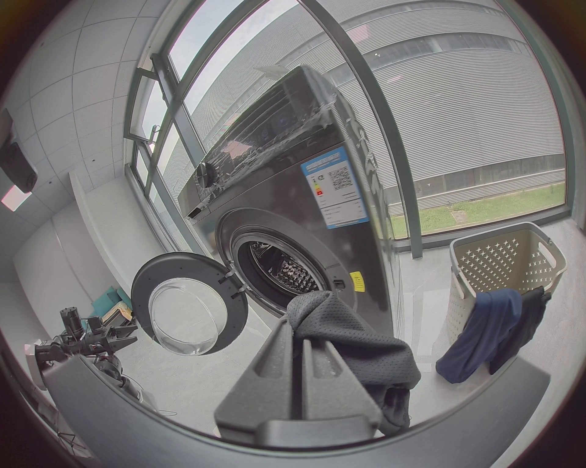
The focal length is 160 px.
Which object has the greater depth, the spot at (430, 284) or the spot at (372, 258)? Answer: the spot at (430, 284)
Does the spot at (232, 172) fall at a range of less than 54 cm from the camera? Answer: yes
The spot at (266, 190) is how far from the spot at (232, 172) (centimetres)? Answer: 7.8 cm
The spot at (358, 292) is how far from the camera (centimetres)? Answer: 29.5 cm
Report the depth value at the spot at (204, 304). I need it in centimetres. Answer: 47.9 cm
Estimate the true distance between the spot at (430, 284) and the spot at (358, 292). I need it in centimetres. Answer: 65.7 cm
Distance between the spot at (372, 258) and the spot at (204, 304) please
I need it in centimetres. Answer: 54.1 cm
